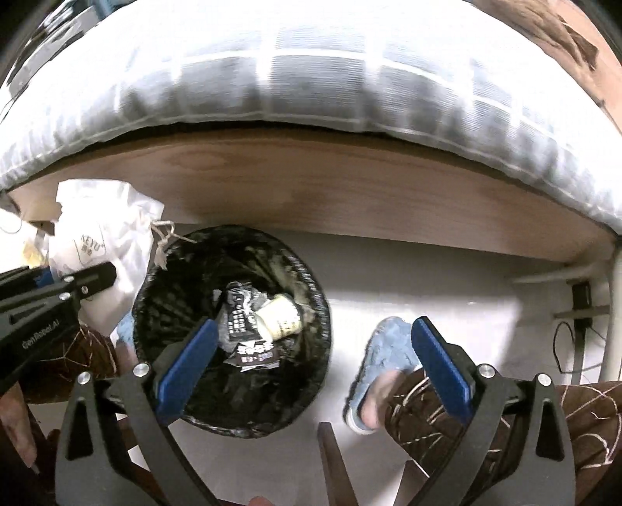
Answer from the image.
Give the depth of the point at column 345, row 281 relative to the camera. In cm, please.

54.0 centimeters

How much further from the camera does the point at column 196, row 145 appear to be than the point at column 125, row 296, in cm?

2.3 centimeters

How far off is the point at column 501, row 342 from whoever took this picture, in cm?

52.3 centimeters

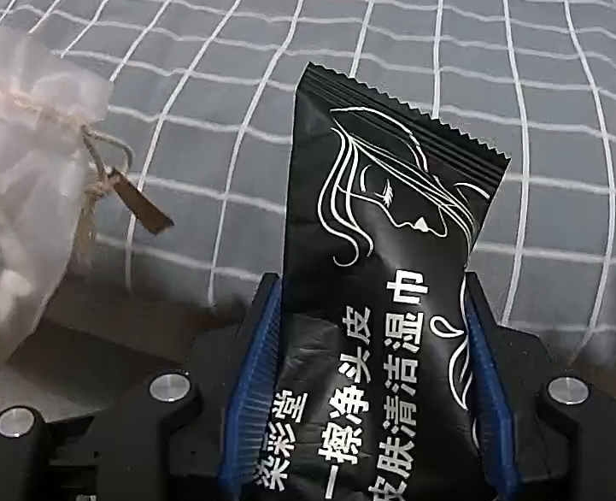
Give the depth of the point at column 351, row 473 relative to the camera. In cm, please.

9.1 centimeters

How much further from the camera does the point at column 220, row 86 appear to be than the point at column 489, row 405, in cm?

20.6 centimeters

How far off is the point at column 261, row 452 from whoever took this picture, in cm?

9.5 centimeters

